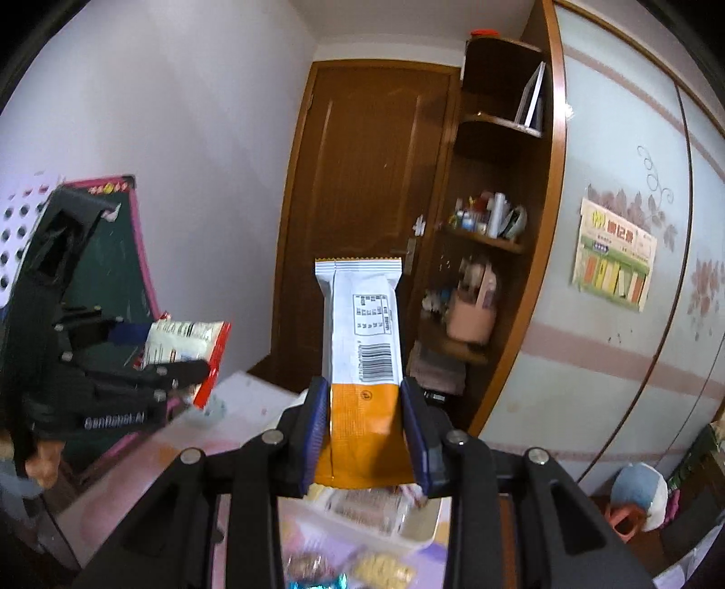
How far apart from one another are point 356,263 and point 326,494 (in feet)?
1.32

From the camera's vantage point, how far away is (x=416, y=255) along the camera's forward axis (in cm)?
144.7

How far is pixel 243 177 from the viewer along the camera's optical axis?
3.722ft

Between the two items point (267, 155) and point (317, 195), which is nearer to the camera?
point (267, 155)

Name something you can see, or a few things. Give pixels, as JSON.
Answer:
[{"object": "small stool", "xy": [635, 503]}]

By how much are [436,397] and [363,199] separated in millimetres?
1098

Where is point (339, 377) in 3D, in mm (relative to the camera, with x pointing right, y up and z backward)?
(-11, -29, -122)

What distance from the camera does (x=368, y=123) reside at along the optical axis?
1297 millimetres

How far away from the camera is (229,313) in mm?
1339

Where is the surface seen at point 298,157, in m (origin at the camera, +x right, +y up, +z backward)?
(-0.389, 0.925, -1.448)

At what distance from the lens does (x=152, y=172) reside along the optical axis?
2.133 ft

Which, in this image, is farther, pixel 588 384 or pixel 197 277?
pixel 197 277

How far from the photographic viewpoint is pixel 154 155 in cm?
62.7

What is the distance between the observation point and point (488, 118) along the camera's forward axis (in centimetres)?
68.8

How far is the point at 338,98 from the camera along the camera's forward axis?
4.196 feet

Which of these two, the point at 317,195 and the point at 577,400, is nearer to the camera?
the point at 577,400

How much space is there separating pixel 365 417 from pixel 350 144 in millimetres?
1597

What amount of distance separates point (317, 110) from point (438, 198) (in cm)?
91.3
